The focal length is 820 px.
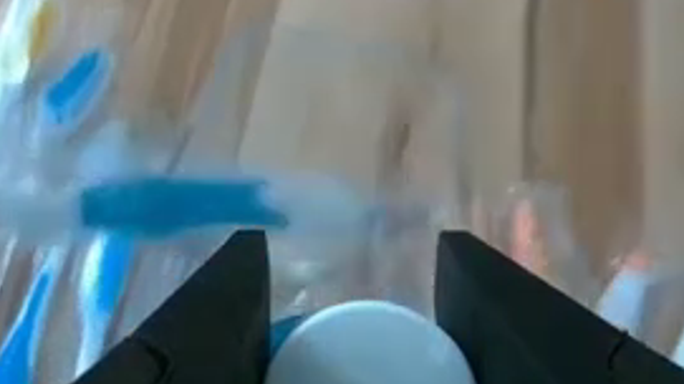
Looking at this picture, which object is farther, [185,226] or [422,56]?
[422,56]

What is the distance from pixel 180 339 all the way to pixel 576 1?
0.277 m

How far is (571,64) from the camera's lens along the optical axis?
0.994ft

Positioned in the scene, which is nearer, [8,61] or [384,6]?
[8,61]

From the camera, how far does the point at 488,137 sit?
285 millimetres

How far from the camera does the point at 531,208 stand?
0.275m

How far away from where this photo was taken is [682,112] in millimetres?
301

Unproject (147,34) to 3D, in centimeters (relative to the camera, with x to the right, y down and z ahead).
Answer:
(-7.0, -5.6, 28.5)

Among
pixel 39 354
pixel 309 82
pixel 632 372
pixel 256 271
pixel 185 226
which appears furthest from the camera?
pixel 309 82

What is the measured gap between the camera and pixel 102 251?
244 millimetres

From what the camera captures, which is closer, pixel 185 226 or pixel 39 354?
pixel 39 354

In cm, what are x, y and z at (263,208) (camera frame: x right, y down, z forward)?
(-2.5, 0.5, 26.1)

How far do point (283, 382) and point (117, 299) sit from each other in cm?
16.1

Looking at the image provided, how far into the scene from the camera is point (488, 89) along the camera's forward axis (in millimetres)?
294

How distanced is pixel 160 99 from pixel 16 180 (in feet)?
0.179

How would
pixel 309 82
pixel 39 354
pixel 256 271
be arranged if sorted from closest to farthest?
1. pixel 256 271
2. pixel 39 354
3. pixel 309 82

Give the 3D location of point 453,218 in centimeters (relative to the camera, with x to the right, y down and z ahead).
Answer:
(3.5, 0.8, 26.9)

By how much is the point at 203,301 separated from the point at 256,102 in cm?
20.0

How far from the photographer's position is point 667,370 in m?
0.072

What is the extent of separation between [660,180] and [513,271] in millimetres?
212

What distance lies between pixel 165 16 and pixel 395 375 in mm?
229

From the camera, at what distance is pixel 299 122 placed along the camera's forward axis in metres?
0.278

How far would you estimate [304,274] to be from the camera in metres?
0.254
